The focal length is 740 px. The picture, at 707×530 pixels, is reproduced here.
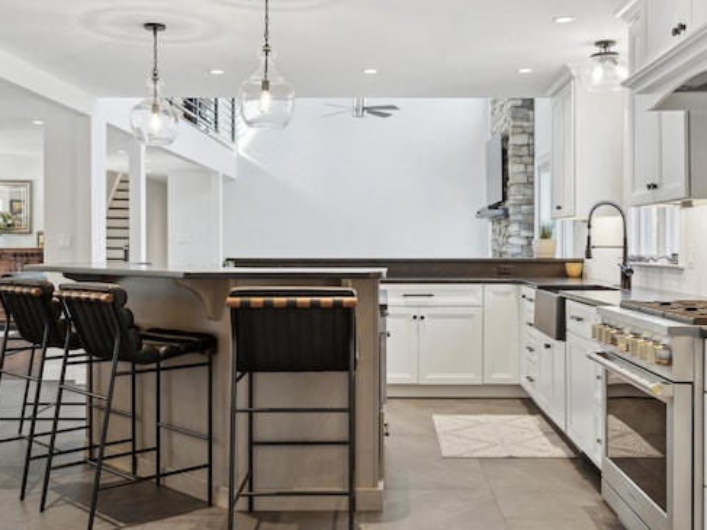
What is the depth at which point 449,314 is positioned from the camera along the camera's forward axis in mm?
5522

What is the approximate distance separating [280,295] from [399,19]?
2257 millimetres

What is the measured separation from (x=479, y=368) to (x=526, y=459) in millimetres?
1563

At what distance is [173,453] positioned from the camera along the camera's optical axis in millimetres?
3546

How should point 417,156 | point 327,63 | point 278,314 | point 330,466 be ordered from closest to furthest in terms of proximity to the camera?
point 278,314 → point 330,466 → point 327,63 → point 417,156

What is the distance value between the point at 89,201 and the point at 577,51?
412 cm

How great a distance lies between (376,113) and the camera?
9311mm

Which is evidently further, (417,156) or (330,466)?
(417,156)

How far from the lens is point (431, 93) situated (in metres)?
6.37

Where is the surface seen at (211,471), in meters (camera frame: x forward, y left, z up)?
(3.30, 0.62, -0.91)

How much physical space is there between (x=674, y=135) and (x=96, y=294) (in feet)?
8.39

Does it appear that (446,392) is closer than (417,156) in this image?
Yes

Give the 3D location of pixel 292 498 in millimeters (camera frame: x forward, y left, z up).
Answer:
(3251, 264, -1017)

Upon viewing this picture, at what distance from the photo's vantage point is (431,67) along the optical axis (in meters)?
5.39

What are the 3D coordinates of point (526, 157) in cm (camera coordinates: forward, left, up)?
(818, -193, 120)

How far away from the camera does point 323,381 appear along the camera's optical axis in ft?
10.6

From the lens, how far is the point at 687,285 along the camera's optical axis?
3775 millimetres

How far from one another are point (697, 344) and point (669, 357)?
0.09 m

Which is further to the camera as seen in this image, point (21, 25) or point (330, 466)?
point (21, 25)

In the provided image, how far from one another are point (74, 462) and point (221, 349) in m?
1.17

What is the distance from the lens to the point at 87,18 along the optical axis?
4319mm

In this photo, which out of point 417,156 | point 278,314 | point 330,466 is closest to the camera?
point 278,314

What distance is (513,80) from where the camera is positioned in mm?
5754
